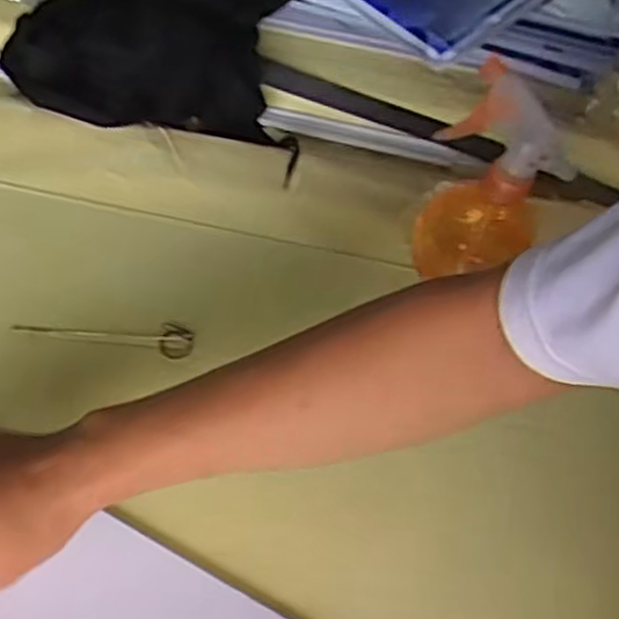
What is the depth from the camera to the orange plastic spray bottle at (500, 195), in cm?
55.1
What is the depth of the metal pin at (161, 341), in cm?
57.7
